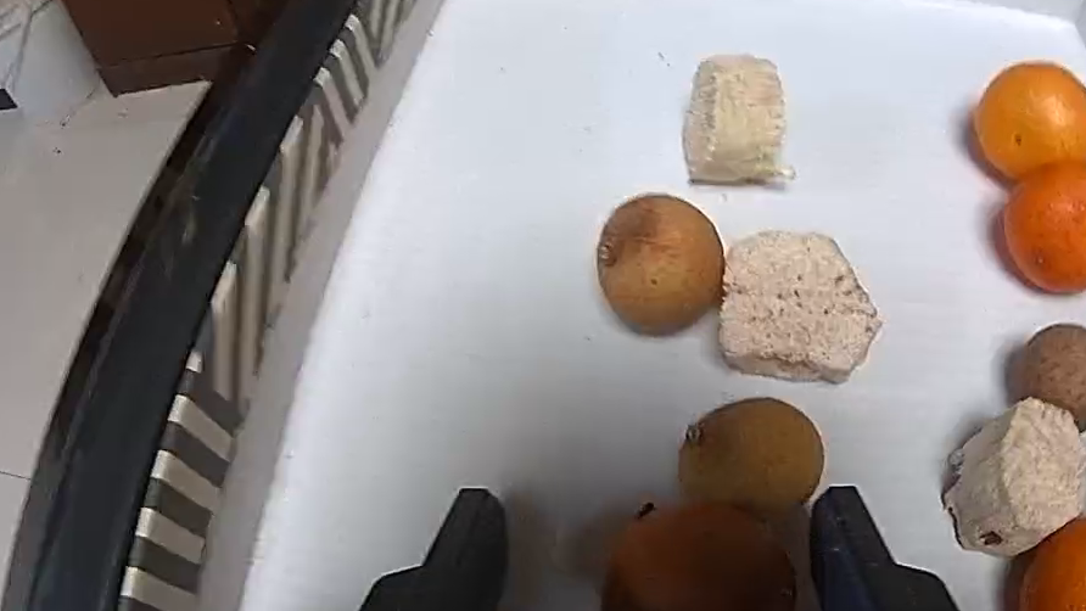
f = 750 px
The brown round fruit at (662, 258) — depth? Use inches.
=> 5.5 inches.
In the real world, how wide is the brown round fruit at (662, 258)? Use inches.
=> 0.9 inches.
